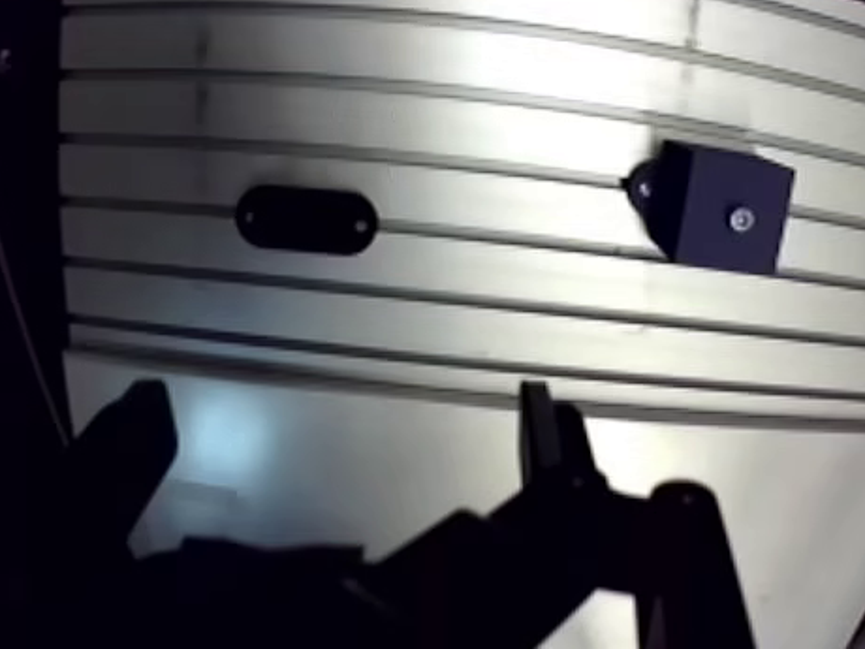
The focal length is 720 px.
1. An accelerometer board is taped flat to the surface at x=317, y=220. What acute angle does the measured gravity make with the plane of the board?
Around 68°
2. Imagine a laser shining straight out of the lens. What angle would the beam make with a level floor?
Around 70°
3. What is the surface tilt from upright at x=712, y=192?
Around 89°
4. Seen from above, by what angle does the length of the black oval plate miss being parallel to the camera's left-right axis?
Around 7°
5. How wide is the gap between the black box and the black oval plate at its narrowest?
Around 0.178 m
